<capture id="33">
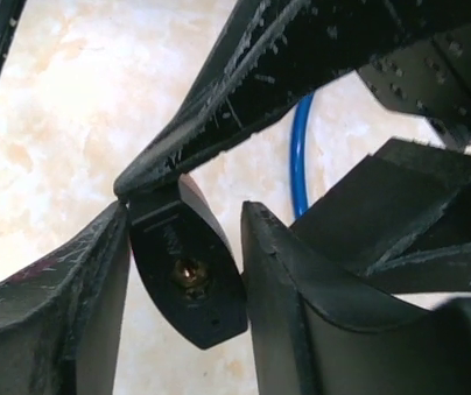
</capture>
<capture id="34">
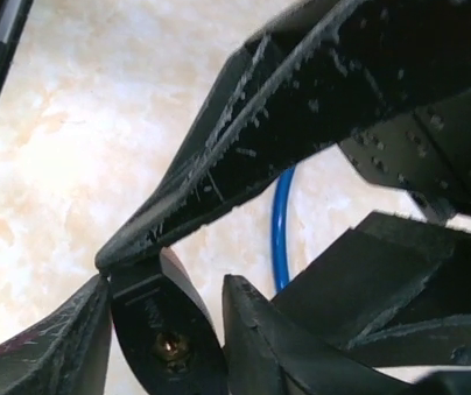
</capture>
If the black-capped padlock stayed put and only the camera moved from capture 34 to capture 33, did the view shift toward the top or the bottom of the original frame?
the bottom
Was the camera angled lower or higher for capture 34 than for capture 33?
higher
